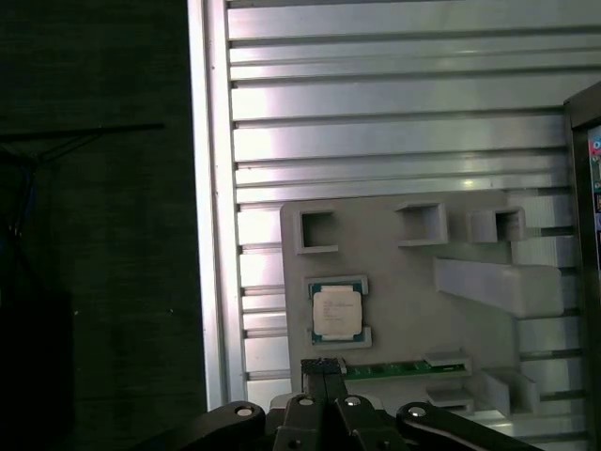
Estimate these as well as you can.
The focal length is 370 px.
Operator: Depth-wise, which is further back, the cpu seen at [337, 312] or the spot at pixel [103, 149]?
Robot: the spot at pixel [103, 149]
